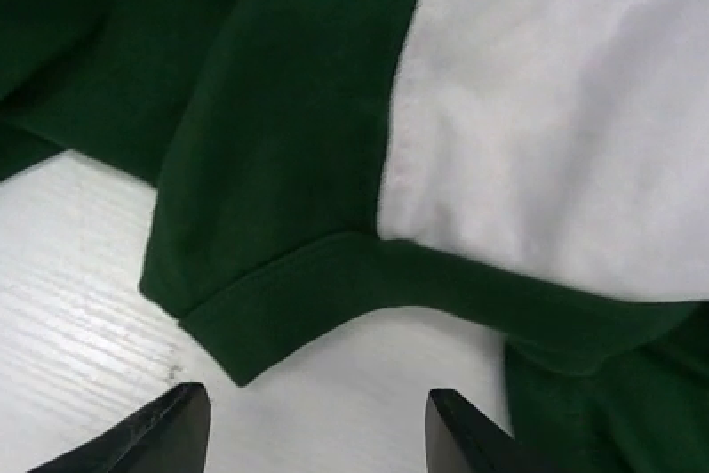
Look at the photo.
the t-shirt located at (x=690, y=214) L-R distance from jaws (metres): right: 0.07
